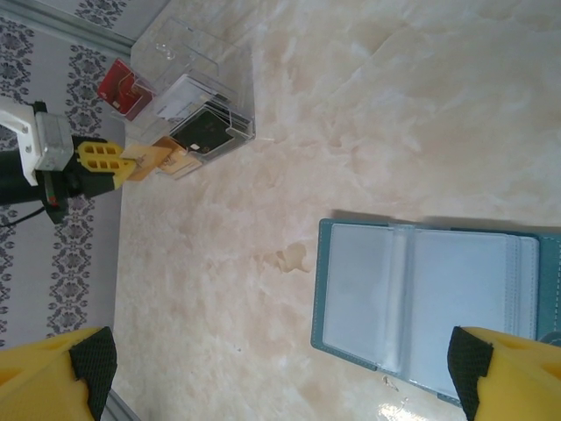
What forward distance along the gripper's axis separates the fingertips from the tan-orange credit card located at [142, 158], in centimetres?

33.5

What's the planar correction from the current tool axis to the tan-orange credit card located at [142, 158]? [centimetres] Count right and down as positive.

-16.6, 4.7

